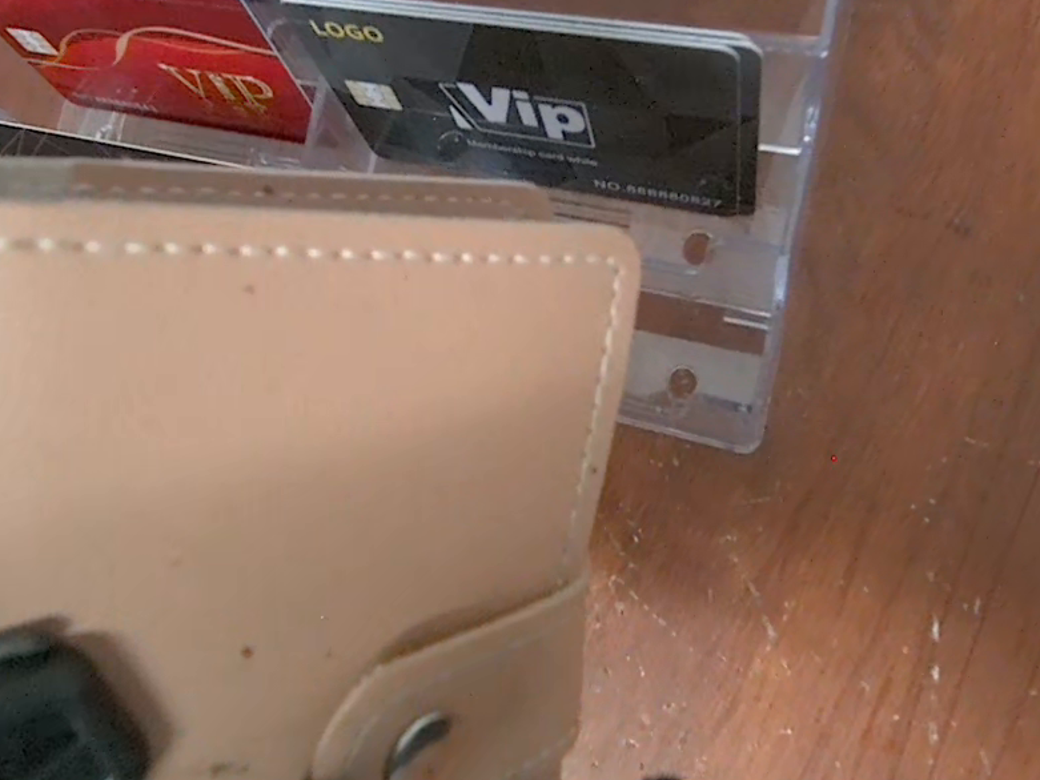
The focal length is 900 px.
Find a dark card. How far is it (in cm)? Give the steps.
Position in the image: (587, 105)
Endpoints: (320, 63), (756, 133)
Size in the image = √((756 − 320)² + (133 − 63)²) = 442 px
Actual size ≈ 8.7 cm
Distance from the camera = focal length × actual size / size in the image = 900 × 8.7 / 442 = 17.7 cm
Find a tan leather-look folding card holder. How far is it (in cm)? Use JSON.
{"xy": [215, 422], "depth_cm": 8.0}
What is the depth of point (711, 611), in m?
0.200
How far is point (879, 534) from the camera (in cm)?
19.3
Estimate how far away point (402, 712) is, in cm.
9.3
